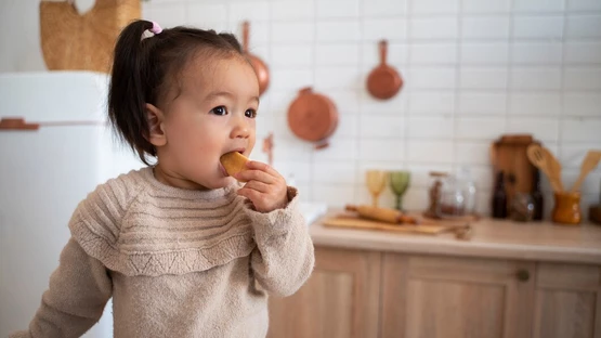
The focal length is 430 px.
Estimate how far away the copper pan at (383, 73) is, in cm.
184.8
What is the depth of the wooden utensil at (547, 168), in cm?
170.5
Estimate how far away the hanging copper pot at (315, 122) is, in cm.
190.7
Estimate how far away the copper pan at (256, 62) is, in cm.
197.2
